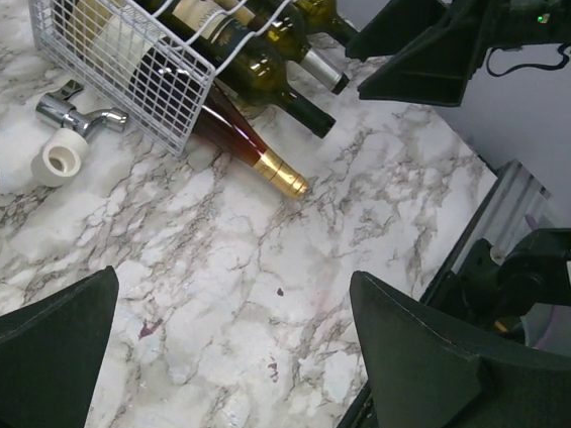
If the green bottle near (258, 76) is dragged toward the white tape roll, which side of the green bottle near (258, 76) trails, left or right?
right

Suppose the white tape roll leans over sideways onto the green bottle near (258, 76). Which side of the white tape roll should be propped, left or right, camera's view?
right

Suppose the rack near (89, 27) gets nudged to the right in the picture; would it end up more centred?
yes

